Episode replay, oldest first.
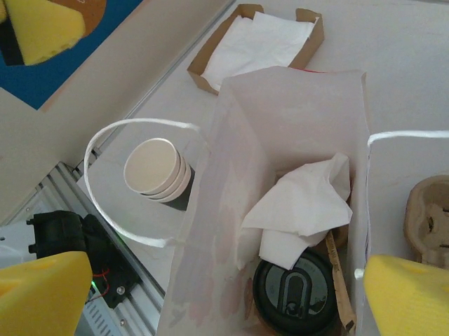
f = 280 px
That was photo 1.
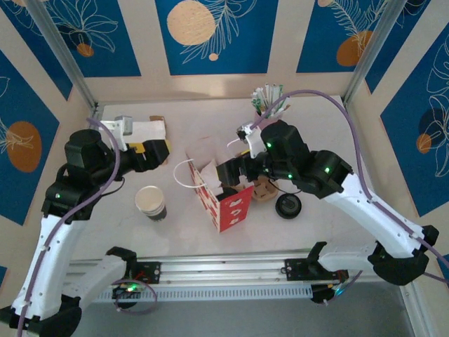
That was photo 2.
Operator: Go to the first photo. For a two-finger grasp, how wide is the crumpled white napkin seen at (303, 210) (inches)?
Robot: 3.3 in.
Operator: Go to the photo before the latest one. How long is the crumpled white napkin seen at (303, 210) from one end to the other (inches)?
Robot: 5.3 in.
